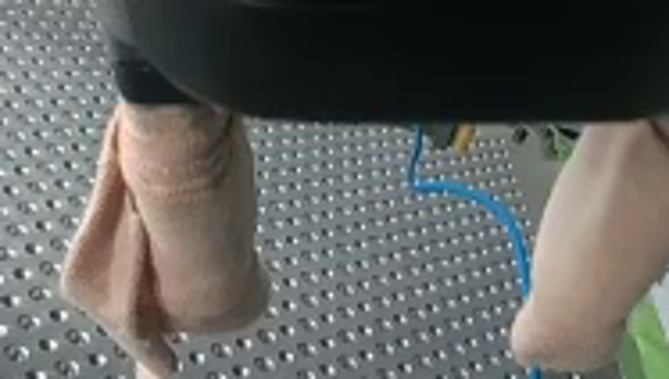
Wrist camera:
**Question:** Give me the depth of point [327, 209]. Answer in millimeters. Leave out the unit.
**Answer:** 618

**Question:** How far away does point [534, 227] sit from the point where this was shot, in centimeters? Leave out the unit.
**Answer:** 70.4

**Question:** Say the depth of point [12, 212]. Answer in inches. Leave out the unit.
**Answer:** 19.6

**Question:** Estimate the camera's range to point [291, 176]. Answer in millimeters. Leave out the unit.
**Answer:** 632

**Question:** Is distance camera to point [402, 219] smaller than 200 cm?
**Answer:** yes

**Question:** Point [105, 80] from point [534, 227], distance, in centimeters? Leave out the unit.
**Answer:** 28.6

